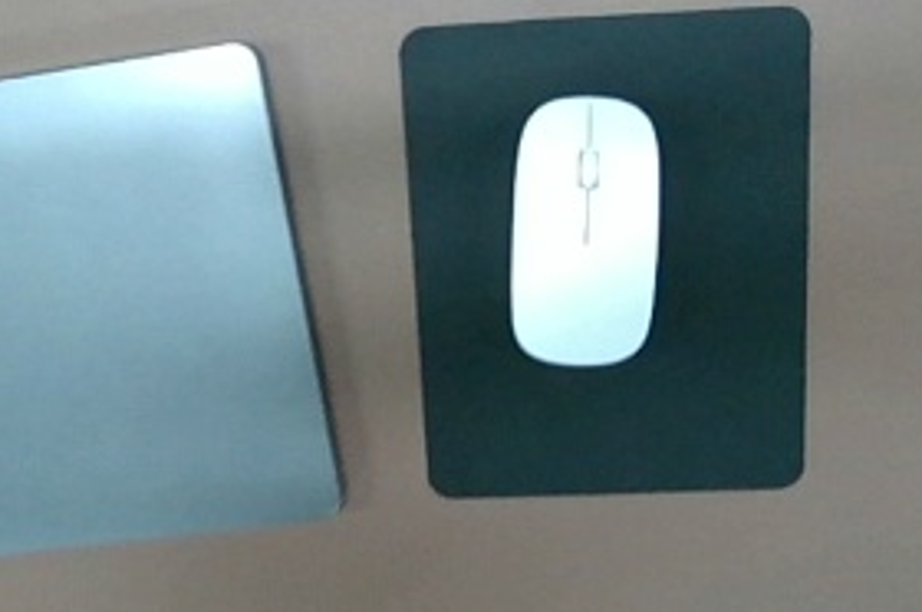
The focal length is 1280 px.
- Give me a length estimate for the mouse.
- About 11.3 cm
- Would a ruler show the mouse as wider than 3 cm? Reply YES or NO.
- YES
